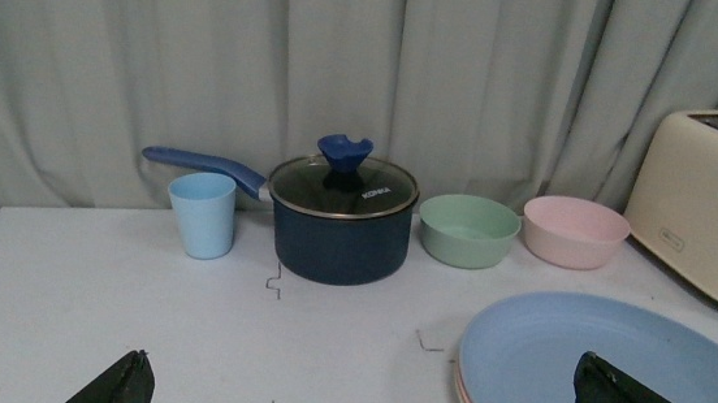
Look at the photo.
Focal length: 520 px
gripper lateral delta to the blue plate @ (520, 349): 18 cm to the right
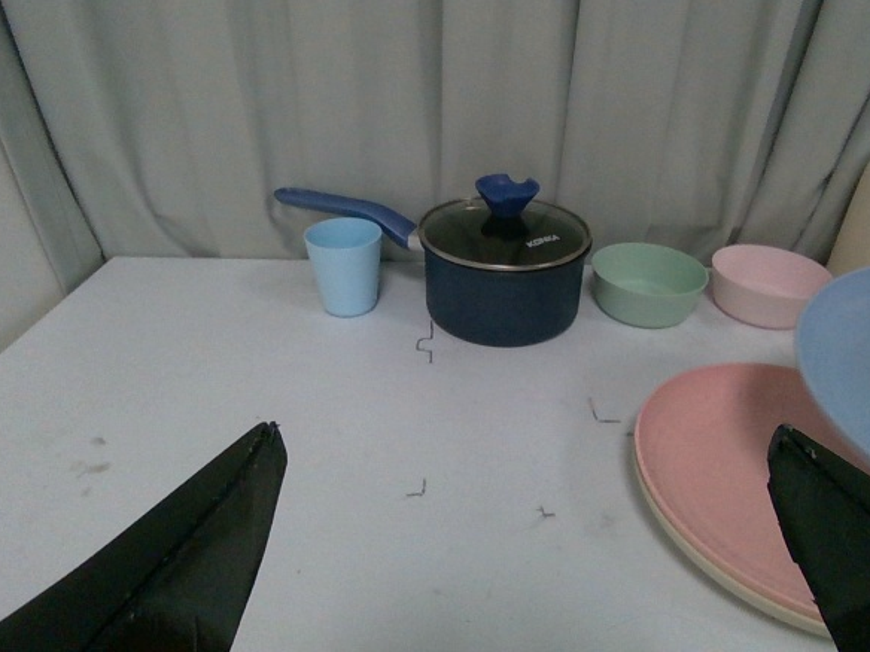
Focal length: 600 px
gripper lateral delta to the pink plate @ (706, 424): 18 cm to the right
